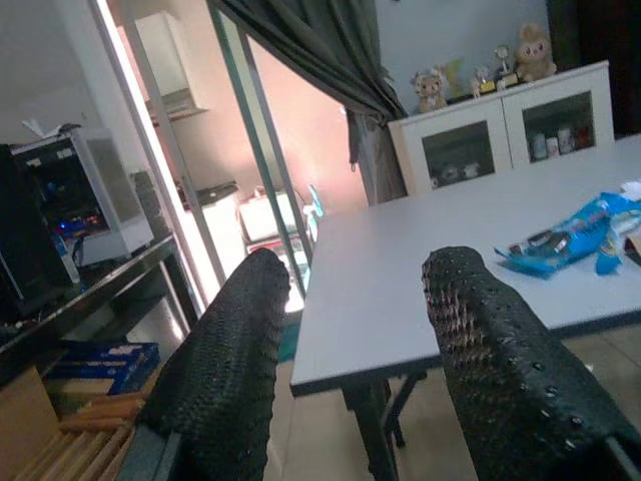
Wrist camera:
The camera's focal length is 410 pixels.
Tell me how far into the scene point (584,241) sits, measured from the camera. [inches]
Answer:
Roughly 17.7 inches
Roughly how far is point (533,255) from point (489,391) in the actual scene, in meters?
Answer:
Roughly 0.450 meters
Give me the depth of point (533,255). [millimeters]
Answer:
Roughly 460 millimeters
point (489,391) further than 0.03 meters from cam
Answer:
Yep
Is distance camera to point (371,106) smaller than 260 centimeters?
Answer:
Yep
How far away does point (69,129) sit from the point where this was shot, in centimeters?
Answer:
Roughly 123.2 centimeters
